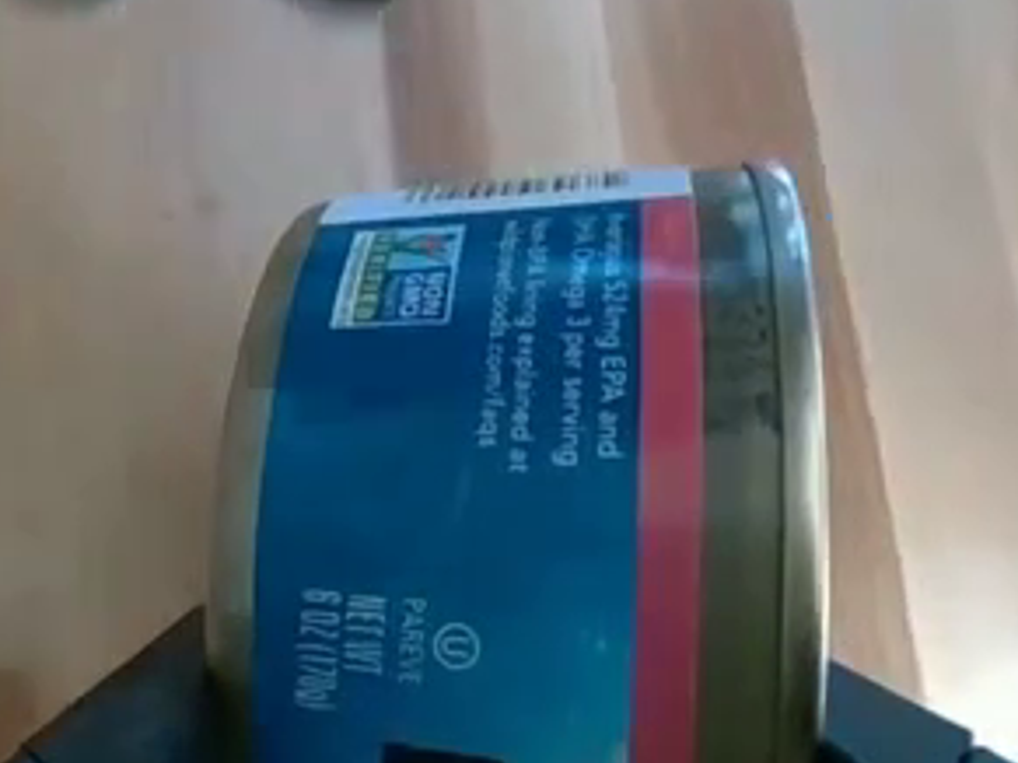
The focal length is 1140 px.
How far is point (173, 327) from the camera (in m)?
0.160
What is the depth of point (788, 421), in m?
0.078
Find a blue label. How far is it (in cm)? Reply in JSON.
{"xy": [446, 505], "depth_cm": 8.2}
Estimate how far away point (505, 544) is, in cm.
8.0
